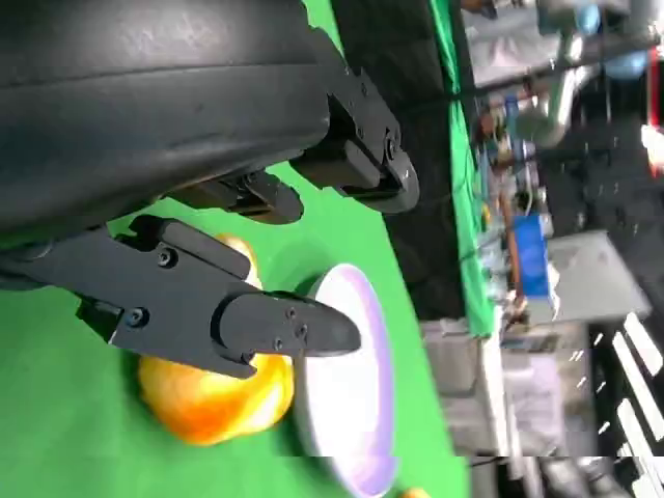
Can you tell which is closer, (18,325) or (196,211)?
(18,325)

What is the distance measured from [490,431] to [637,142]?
1823mm

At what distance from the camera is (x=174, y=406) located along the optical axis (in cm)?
16.6

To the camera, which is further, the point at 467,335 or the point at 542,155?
the point at 542,155

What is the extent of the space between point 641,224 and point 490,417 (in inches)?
59.09

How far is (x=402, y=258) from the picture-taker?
1123 millimetres

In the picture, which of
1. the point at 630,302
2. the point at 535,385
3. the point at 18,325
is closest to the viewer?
the point at 18,325

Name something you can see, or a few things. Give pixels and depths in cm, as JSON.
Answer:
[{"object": "plate", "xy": [353, 385], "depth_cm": 38.9}]

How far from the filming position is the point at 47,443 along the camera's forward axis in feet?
0.459

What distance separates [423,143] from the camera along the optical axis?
954 millimetres

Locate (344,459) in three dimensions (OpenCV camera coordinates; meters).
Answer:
(0.006, 0.176, 0.343)

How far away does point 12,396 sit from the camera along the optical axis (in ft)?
0.436

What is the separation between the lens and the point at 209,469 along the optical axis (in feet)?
0.679

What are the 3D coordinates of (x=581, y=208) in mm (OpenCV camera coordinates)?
(1384, -243, 2301)

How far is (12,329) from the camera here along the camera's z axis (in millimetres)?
137

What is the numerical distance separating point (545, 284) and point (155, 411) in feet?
3.880

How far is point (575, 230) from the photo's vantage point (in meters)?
2.312

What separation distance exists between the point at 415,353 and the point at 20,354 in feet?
1.873
